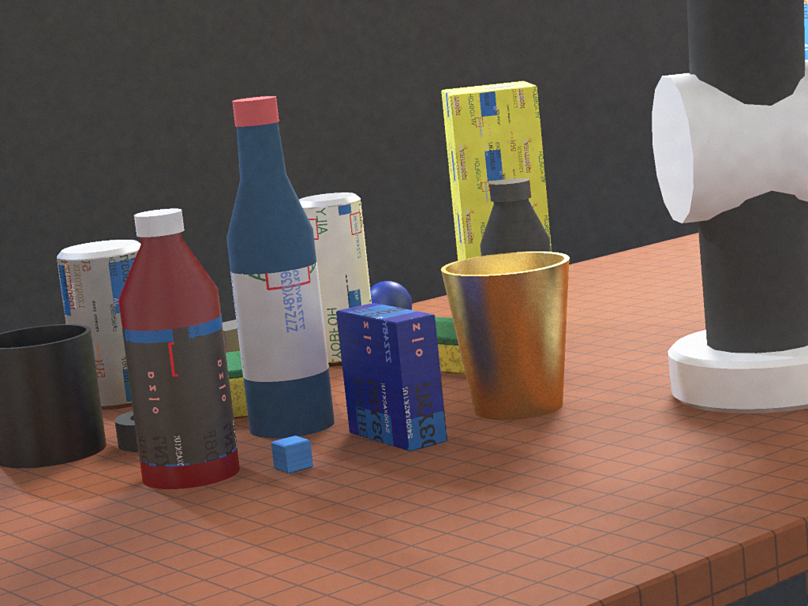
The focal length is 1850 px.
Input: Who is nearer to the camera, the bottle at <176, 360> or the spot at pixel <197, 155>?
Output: It looks like the bottle at <176, 360> is nearer.
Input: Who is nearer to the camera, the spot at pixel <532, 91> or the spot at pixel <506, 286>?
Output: It looks like the spot at pixel <506, 286> is nearer.
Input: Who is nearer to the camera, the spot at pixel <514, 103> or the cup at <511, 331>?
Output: It looks like the cup at <511, 331> is nearer.
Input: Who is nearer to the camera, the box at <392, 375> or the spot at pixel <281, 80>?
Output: It looks like the box at <392, 375> is nearer.
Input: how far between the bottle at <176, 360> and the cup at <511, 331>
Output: Approximately 0.8 feet.
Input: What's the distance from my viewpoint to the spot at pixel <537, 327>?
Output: Looks like 4.1 feet.
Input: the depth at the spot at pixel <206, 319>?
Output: I'd say 3.8 feet.
